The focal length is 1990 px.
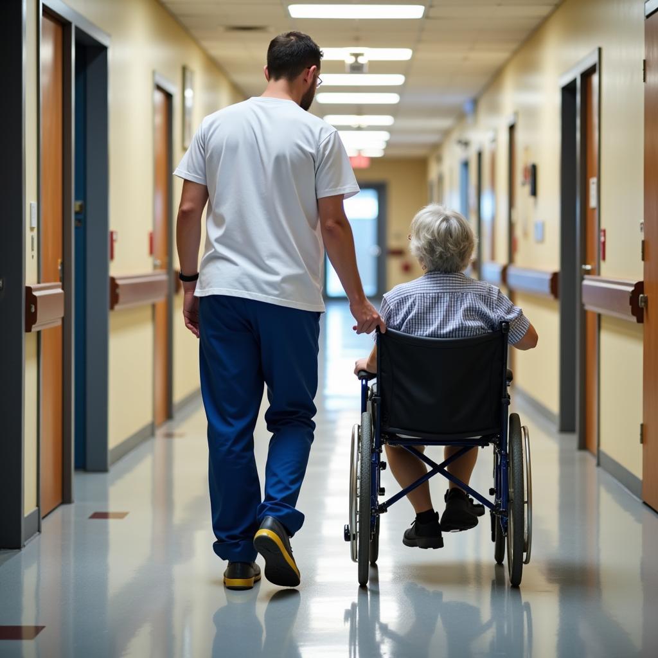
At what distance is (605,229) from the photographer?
10.4 meters

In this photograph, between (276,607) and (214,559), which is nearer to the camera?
(276,607)

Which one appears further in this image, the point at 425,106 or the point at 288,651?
the point at 425,106

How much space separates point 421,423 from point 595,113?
18.8 ft

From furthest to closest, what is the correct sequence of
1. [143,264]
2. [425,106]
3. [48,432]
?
[425,106] > [143,264] > [48,432]

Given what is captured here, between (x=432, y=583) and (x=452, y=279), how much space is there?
3.23ft

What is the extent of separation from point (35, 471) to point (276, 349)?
1976 millimetres

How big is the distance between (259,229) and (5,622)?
1.38 meters

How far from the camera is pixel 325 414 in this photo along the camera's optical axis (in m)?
13.7

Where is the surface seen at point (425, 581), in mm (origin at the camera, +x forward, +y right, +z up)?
(6366, 310, -811)

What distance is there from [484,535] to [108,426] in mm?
3158

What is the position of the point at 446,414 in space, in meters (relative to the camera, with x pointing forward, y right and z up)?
(5.89, 0.35, -0.25)

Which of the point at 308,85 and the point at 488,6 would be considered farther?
the point at 488,6

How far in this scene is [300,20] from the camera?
14.0m

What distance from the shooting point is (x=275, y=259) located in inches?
234

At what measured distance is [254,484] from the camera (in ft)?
20.0

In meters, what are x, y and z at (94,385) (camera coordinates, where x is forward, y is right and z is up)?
(10.16, -1.20, -0.29)

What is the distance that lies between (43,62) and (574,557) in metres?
3.13

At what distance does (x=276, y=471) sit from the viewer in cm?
603

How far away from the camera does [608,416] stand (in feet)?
33.5

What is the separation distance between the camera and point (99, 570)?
664 centimetres

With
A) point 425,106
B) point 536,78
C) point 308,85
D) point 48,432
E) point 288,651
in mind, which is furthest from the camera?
point 425,106

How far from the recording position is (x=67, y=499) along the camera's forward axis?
8729 mm
